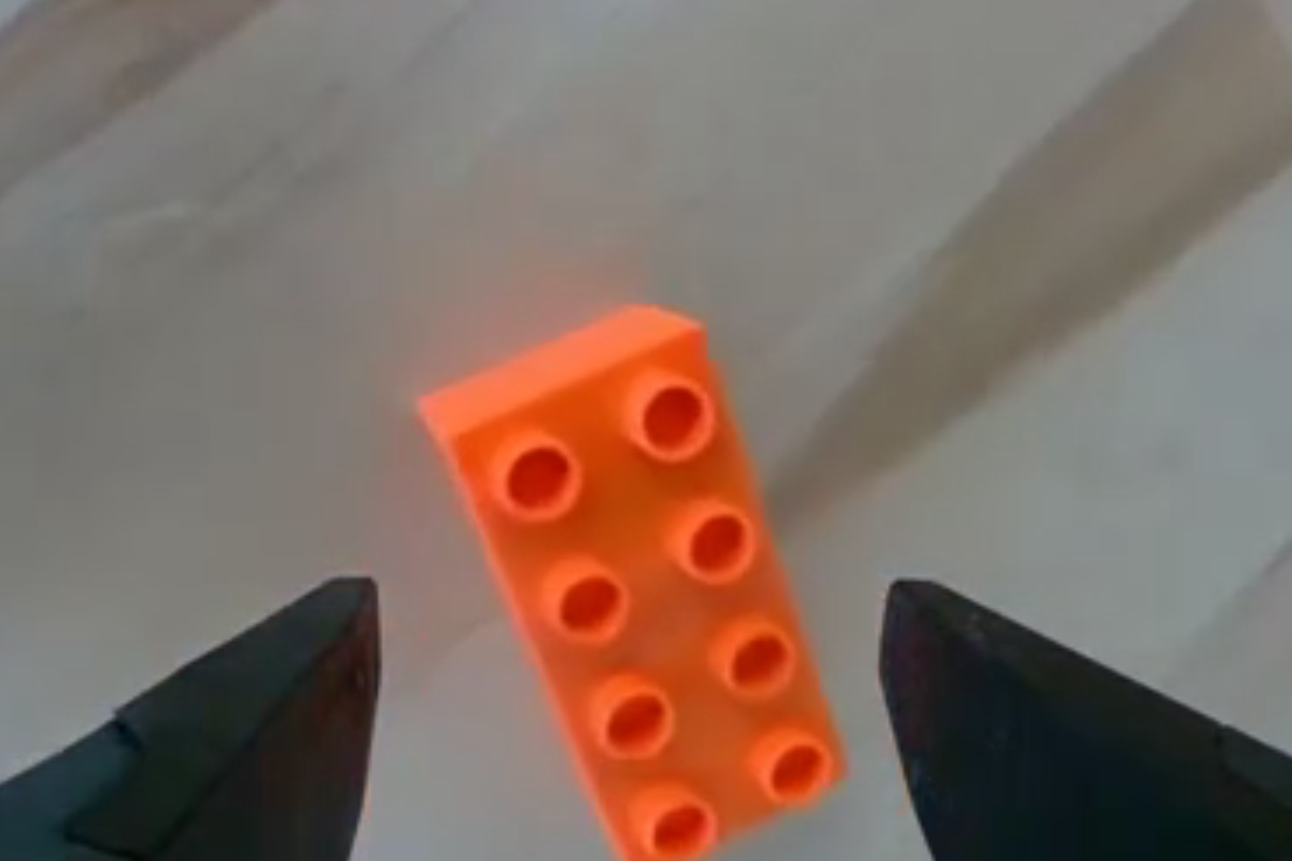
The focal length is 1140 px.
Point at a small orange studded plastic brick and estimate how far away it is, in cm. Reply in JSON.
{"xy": [582, 432], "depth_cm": 12.3}
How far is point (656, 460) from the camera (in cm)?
12.6
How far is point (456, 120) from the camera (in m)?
0.137
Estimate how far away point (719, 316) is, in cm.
15.2
